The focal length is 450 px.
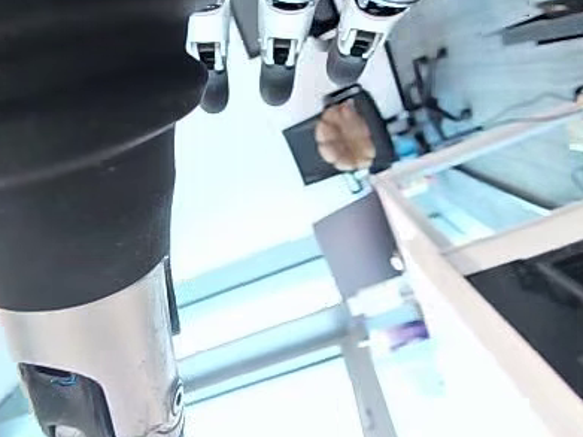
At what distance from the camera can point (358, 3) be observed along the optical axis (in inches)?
5.33

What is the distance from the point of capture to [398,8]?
0.453 ft

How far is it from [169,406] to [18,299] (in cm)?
3.3

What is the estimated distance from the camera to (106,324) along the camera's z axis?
0.068 m

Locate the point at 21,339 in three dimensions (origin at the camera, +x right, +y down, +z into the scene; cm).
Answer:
(-4.3, 1.9, 6.7)

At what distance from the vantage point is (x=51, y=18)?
0.159 feet

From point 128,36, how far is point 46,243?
3.1cm

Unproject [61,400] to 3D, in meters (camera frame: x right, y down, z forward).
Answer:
(-0.037, 0.029, 0.069)

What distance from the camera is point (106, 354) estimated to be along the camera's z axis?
0.224 feet

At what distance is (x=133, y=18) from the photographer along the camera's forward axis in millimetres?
56

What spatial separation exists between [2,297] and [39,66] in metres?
0.036

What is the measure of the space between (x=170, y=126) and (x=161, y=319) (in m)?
0.034

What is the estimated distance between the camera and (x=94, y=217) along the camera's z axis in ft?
0.204

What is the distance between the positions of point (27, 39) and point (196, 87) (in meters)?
0.023

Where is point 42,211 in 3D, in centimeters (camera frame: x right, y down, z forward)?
(-3.4, -0.1, 5.8)

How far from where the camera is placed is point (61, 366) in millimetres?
67

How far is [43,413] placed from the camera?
7.2 cm
